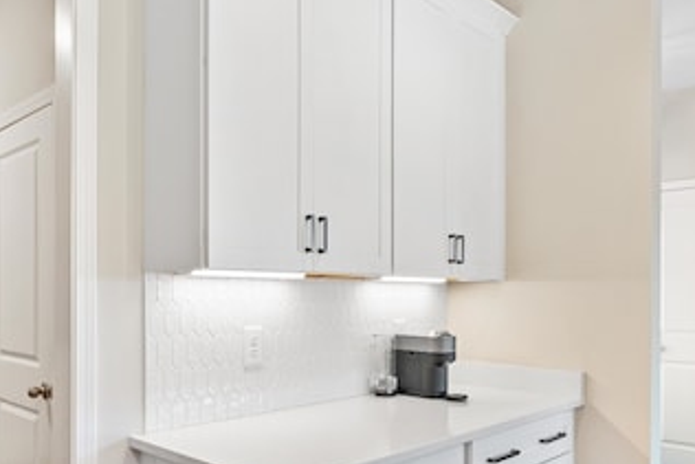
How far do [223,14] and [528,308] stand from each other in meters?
1.79

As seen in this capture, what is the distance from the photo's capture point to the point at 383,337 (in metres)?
2.78

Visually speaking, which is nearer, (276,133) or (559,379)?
(276,133)

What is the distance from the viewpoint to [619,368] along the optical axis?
8.49 feet

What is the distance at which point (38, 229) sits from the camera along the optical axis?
2.63 m

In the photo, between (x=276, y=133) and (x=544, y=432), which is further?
(x=544, y=432)

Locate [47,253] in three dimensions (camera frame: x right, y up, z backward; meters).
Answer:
(-1.21, -0.09, -2.56)

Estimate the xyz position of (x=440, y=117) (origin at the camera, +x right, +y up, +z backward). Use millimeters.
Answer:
(356, 434, -2606)

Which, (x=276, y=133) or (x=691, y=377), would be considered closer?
(x=276, y=133)

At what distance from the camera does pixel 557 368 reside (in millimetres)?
2756

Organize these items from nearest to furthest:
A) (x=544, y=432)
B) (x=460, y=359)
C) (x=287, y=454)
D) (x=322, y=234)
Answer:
(x=287, y=454), (x=322, y=234), (x=544, y=432), (x=460, y=359)

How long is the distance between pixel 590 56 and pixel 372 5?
1.02 metres

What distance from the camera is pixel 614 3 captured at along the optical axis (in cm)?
275

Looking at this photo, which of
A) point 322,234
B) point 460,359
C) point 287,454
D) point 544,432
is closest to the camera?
point 287,454

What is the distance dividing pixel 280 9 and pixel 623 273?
164cm

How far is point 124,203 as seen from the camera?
6.20 feet

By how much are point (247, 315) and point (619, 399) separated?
4.95 feet

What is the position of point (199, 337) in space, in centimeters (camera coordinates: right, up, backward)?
(-48, -34, -204)

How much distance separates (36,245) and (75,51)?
1127mm

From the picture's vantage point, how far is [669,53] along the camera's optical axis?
412cm

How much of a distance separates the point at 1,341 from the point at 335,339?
5.10ft

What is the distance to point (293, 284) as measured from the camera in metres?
2.42

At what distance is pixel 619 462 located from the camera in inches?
101
